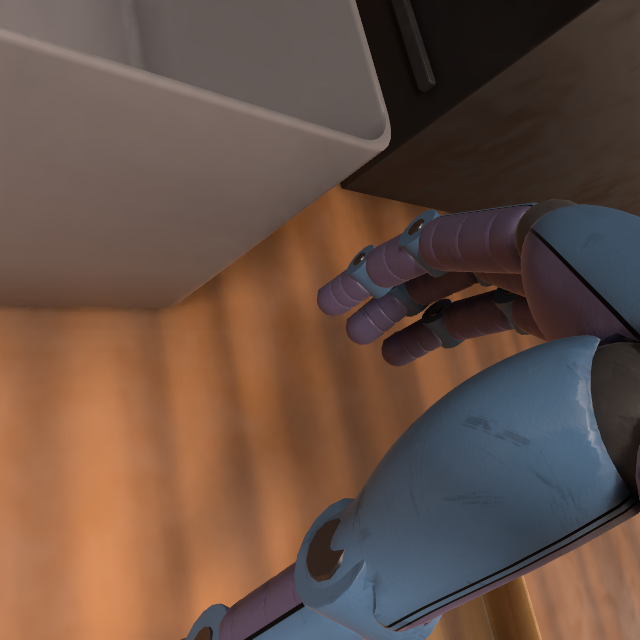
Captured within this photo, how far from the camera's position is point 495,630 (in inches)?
13.91

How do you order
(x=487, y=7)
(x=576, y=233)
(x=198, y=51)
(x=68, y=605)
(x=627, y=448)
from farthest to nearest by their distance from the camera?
(x=487, y=7)
(x=198, y=51)
(x=68, y=605)
(x=576, y=233)
(x=627, y=448)

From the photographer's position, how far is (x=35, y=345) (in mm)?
240

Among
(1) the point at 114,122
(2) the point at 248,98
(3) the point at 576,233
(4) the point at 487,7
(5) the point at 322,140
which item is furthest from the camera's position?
(4) the point at 487,7

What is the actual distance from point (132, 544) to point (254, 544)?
0.060 m

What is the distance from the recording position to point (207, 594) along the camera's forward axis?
25.2 cm

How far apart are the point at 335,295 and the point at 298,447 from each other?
0.123 metres

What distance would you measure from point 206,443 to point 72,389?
0.067 meters

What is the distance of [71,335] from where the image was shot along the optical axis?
0.825 feet

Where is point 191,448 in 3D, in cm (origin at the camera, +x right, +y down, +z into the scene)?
(-6.0, 6.0, 27.0)

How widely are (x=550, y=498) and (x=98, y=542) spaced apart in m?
0.203

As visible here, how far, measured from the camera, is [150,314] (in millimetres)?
280

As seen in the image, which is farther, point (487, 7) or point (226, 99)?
point (487, 7)

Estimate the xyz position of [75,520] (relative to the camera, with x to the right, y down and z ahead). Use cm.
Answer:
(-9.7, 7.9, 22.8)

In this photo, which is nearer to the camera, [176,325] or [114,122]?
[114,122]

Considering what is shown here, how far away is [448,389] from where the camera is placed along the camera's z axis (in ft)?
1.360

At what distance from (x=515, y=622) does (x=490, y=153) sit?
0.306m

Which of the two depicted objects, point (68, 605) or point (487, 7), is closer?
point (68, 605)

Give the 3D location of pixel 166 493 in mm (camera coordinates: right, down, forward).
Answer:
(-68, 77, 255)

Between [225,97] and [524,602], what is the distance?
0.330 meters

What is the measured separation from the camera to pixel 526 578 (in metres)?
0.400

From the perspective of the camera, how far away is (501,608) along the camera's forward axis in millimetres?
351

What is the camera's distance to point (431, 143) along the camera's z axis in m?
0.376
